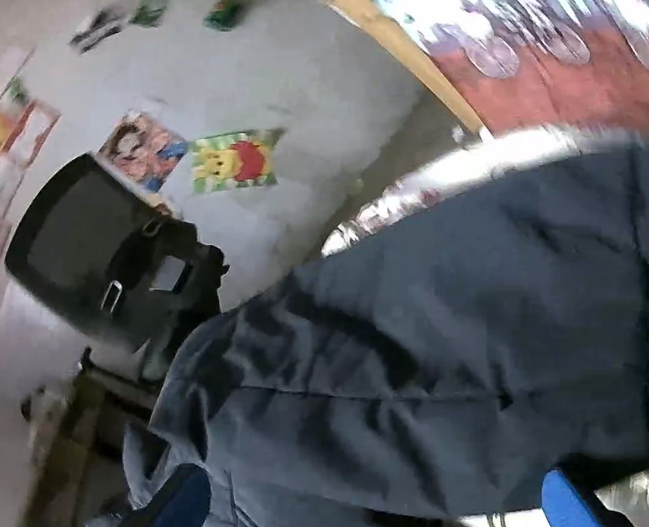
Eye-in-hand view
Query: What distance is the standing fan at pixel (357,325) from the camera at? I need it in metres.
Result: no standing fan in view
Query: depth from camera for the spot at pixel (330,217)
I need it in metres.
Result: 1.979 m
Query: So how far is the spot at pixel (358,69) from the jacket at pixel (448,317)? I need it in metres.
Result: 2.013 m
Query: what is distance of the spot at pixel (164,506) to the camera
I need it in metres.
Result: 0.079 m
